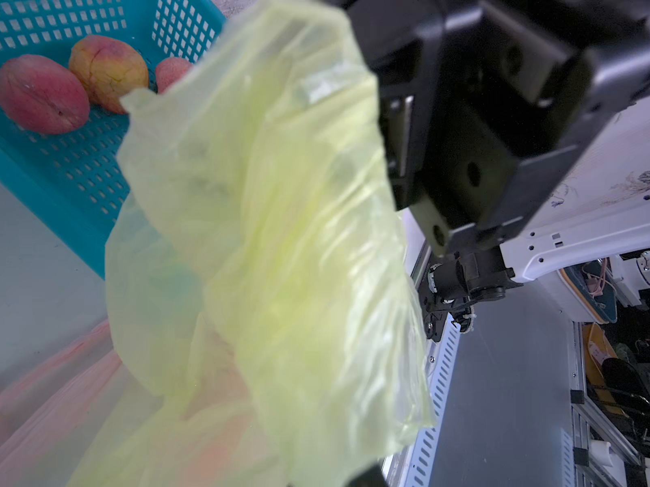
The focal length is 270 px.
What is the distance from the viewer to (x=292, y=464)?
0.064 m

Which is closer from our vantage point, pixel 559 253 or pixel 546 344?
pixel 559 253

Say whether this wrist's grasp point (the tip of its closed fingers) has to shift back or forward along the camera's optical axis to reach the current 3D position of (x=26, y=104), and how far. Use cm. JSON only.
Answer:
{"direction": "forward", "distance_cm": 16.1}

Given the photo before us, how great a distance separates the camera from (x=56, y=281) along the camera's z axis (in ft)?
0.864

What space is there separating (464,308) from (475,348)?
0.309ft

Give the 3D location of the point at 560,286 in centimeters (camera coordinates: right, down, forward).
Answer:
(62.4, 10.7, 69.0)

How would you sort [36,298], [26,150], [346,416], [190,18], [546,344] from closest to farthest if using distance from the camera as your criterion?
[346,416] → [36,298] → [26,150] → [190,18] → [546,344]

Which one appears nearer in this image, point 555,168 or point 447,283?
point 555,168

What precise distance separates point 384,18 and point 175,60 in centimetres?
36.6

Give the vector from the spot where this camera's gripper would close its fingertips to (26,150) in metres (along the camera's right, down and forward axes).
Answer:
(-0.297, -0.135, 0.188)

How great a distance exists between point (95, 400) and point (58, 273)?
0.113 metres

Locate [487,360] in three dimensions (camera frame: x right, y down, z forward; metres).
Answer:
(0.316, 0.214, 0.517)

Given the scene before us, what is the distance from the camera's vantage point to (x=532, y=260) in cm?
36.0

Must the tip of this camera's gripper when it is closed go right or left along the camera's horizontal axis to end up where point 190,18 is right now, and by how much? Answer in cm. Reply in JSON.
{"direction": "left", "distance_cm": 16.8}

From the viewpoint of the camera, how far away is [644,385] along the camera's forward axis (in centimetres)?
104.9

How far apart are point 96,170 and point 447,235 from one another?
0.365m

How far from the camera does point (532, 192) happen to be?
0.072 m

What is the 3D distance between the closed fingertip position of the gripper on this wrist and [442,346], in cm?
44.0

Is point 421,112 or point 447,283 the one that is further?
point 447,283

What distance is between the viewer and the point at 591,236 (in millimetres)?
320

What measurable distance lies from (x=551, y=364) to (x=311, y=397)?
819 millimetres

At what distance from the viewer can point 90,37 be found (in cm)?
29.4

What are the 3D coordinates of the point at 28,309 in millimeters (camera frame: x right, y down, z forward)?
(-253, 53, 249)

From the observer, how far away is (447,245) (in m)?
0.090

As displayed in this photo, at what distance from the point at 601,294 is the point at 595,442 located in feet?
1.160

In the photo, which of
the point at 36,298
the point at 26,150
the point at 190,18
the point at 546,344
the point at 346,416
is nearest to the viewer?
the point at 346,416

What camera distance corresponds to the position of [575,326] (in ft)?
2.494
